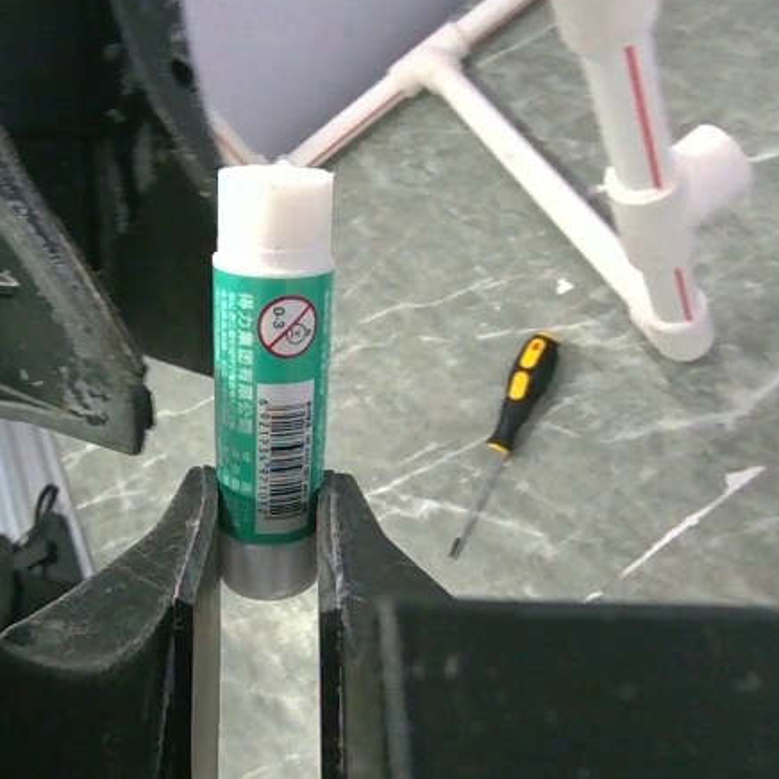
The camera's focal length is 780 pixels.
Prompt: Does the green glue stick @ (270, 261) have a width larger than 0.04 m? Yes or no?
Response: No.

Prompt: Length of the green glue stick @ (270, 261)?
Response: Around 0.076 m.

Prompt: Estimate the camera's range to the black-handled screwdriver @ (529, 381).
Response: Around 0.505 m.

